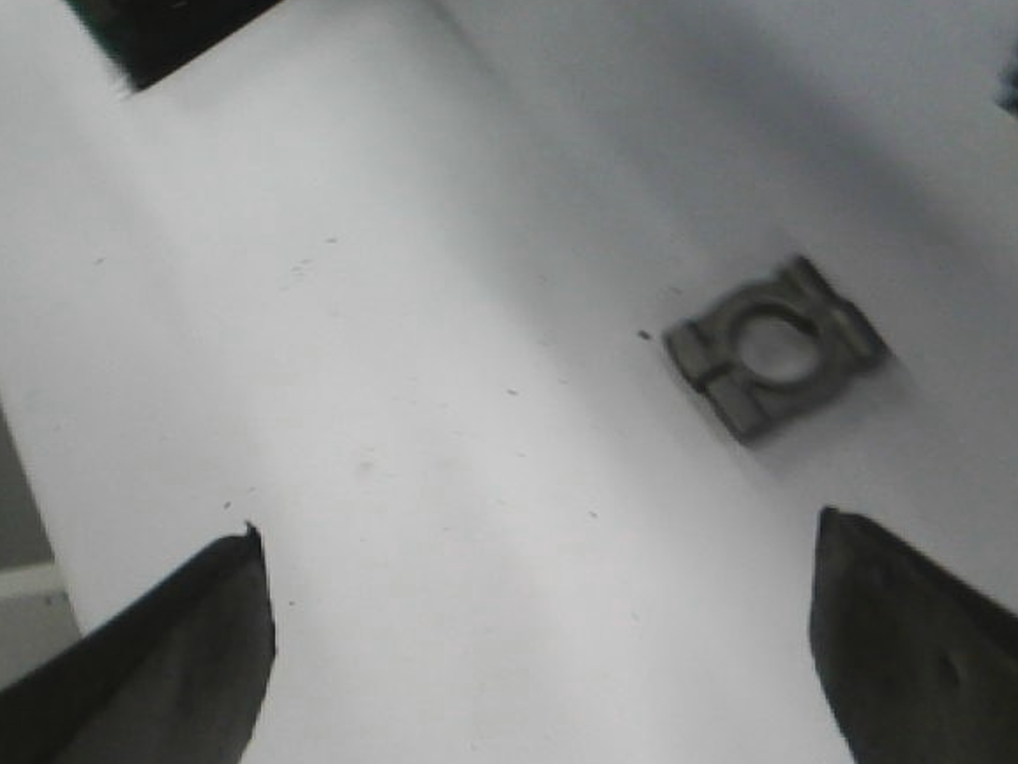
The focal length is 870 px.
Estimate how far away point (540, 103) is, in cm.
32.9
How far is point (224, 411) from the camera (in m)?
0.305
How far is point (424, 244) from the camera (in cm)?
31.6
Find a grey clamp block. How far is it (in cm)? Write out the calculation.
Location: (750, 399)
Endpoints: (702, 392), (852, 303)
Apparent size = sqrt((852 - 702)**2 + (392 - 303)**2) = 174 px
Real size ~ 5.3 cm
Depth = focal length * real size / apparent size = 870 * 5.3 / 174 = 26.5 cm
